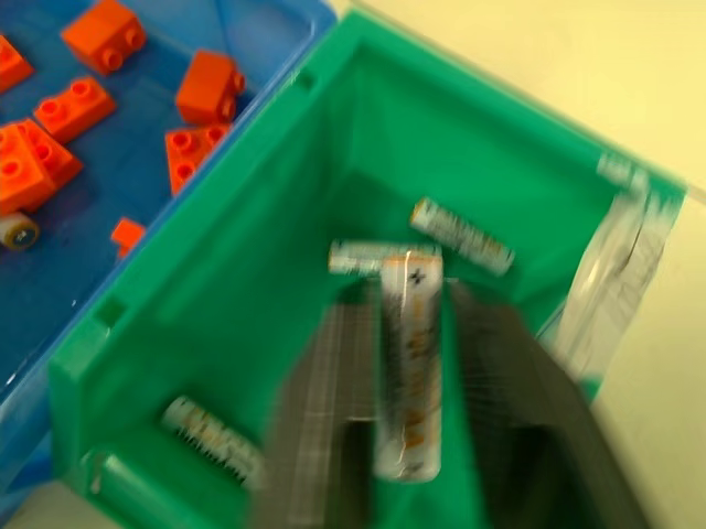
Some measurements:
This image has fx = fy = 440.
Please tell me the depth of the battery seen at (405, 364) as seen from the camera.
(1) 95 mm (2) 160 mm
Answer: (1) 95 mm
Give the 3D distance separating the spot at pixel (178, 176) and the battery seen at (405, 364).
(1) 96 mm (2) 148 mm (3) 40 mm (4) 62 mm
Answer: (2) 148 mm
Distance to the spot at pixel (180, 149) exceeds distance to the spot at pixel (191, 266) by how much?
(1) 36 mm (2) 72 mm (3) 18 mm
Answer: (2) 72 mm
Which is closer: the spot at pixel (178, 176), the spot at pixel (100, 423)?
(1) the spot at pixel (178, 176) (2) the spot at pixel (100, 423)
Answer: (2) the spot at pixel (100, 423)
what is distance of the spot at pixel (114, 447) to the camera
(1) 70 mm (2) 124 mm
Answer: (2) 124 mm
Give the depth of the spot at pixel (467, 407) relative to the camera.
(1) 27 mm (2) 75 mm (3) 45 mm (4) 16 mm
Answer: (2) 75 mm
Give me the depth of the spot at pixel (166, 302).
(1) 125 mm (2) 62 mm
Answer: (1) 125 mm
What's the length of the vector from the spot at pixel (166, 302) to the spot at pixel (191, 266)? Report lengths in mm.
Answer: 13 mm.
